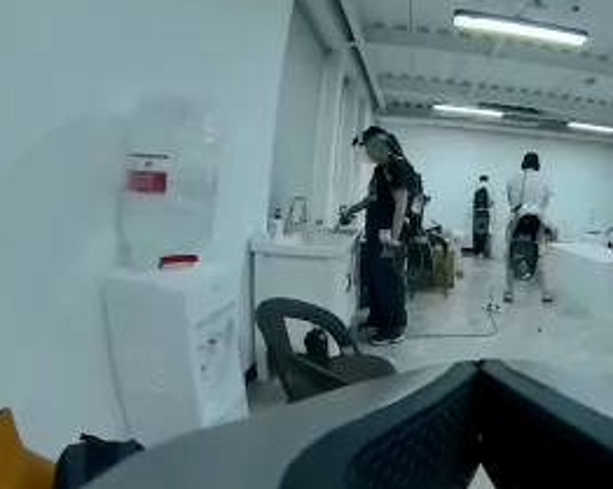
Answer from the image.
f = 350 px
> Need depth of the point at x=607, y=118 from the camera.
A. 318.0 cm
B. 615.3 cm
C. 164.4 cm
A
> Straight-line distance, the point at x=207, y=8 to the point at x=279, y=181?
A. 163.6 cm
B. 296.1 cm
A
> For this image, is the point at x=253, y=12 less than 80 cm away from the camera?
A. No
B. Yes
A
